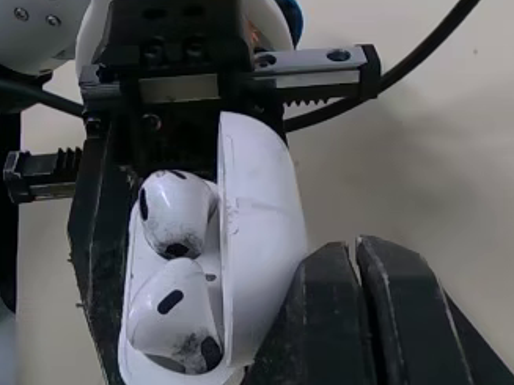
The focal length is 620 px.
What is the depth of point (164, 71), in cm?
14.8
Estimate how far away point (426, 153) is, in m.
0.252
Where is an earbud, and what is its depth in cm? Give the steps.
Pixel: (170, 322)
Edge pixels: (158, 272), (181, 369)
Apparent size = sqrt((181 - 158)**2 + (369 - 272)**2) = 100 px
True size ~ 1.5 cm
Distance from the camera = focal length * true size / apparent size = 620 * 1.5 / 100 = 9.3 cm
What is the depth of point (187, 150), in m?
0.156
